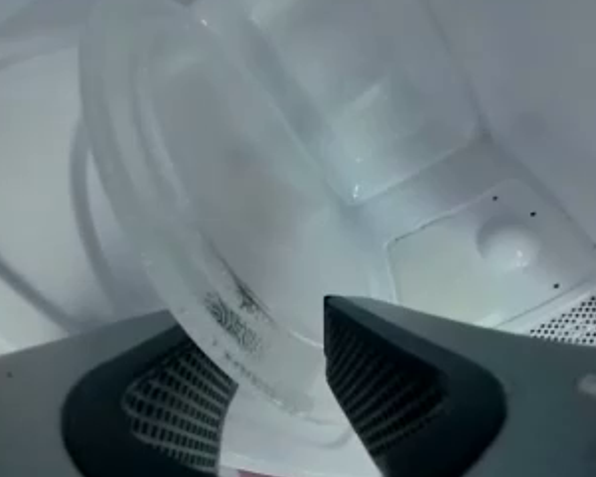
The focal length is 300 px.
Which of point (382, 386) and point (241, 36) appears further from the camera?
point (241, 36)

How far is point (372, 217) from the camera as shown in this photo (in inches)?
11.30

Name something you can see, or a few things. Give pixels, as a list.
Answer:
- glass turntable plate (253, 189)

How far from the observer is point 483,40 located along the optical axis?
0.151m

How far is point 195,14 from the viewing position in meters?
0.197

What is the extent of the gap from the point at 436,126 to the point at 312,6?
6.27 inches

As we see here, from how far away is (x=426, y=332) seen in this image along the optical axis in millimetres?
76

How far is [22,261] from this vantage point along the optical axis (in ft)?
0.209

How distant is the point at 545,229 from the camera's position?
0.174 meters

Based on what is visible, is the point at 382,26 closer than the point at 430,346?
No

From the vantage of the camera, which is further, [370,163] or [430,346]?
[370,163]

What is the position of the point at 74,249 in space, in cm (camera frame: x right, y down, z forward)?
(-6.7, 0.6, 8.0)

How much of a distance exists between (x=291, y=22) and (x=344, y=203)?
0.176m

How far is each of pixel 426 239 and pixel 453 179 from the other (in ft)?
0.211

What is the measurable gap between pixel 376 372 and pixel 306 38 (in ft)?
0.809

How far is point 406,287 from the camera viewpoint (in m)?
0.224

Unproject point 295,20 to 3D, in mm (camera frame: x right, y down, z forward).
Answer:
(-1, -180, 207)

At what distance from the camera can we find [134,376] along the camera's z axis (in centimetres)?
6.3
